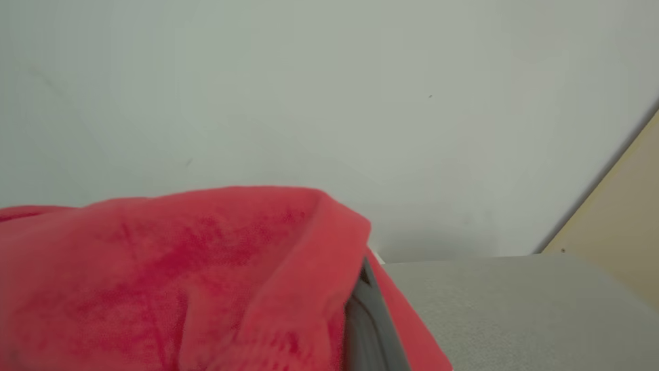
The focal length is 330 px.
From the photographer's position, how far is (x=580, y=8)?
551 mm

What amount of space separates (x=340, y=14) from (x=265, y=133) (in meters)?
0.181

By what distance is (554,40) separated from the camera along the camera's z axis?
0.569 m

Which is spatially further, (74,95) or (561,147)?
(561,147)

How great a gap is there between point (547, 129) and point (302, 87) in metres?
0.535

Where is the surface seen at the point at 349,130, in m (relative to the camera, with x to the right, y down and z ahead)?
(0.030, -0.085, 0.523)

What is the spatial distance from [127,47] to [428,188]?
1.726 feet

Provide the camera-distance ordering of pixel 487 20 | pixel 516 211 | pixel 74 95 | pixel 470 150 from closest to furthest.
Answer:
pixel 74 95 → pixel 487 20 → pixel 470 150 → pixel 516 211

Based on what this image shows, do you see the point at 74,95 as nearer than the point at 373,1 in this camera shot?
Yes

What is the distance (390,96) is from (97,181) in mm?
422

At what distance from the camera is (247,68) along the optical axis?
0.426 metres

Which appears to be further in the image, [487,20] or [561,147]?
[561,147]

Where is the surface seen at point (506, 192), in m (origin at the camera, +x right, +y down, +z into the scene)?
(0.403, 0.015, 0.750)

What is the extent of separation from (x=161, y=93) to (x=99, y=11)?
96 millimetres

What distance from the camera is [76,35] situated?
0.349 metres

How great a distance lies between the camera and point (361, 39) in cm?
45.9

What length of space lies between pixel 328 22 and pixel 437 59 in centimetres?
18.3

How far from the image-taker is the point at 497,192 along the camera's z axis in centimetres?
73.8

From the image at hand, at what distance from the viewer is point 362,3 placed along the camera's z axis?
43.5cm

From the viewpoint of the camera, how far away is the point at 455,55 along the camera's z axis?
1.709 feet

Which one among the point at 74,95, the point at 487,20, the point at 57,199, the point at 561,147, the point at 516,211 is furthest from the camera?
the point at 516,211

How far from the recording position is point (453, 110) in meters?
0.575

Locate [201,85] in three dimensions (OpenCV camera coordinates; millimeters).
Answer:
(-157, -121, 417)
